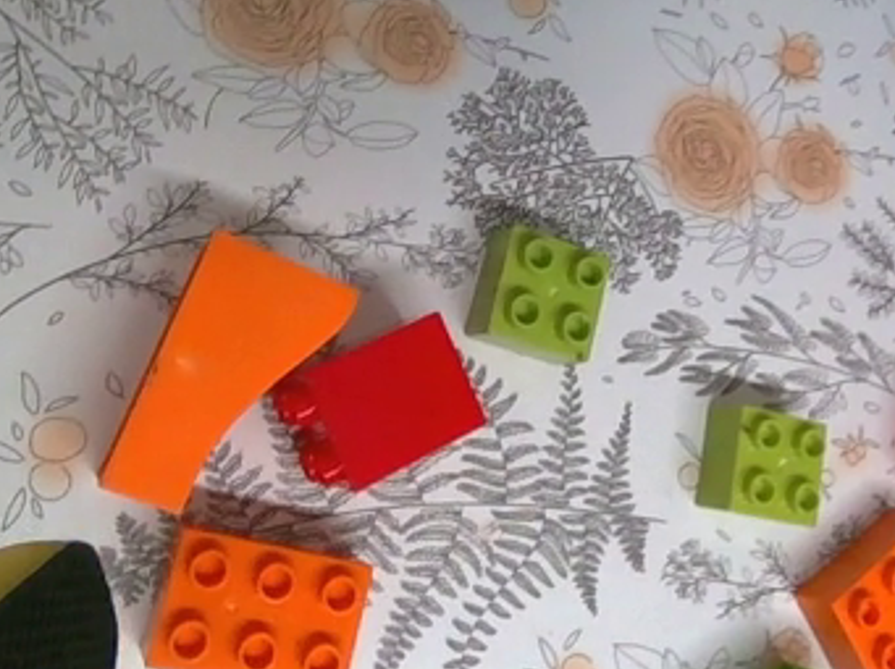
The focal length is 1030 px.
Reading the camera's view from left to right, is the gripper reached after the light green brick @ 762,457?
No
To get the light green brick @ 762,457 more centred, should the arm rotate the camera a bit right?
Yes
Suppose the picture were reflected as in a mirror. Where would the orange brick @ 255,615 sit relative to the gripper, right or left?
Right
